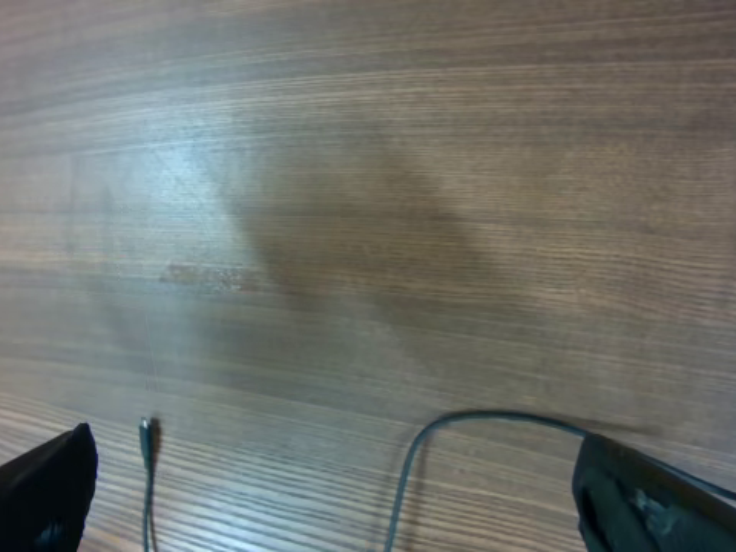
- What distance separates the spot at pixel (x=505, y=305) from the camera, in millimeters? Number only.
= 316
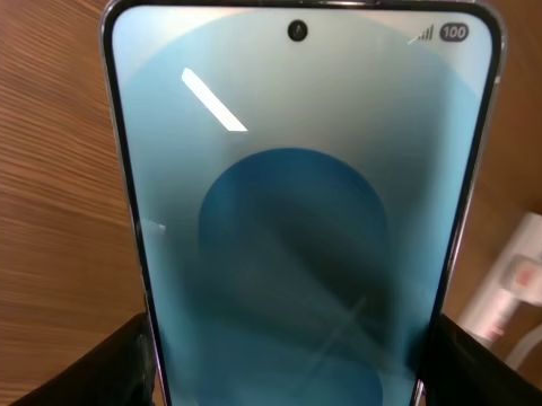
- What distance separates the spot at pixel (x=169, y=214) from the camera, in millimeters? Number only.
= 82
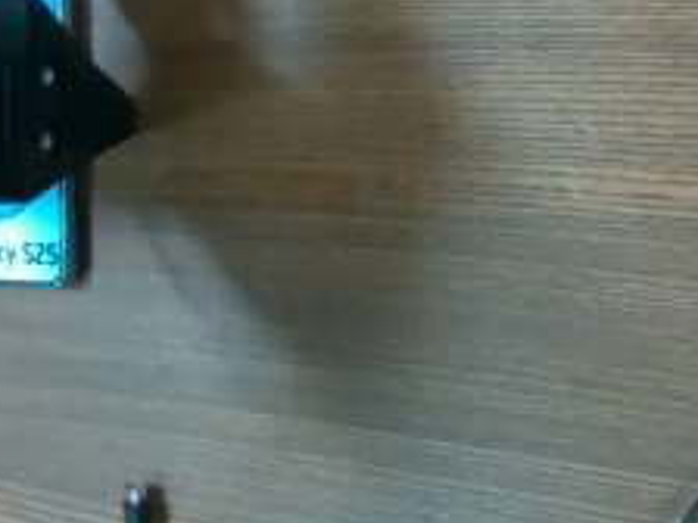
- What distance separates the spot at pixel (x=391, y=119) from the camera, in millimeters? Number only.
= 352
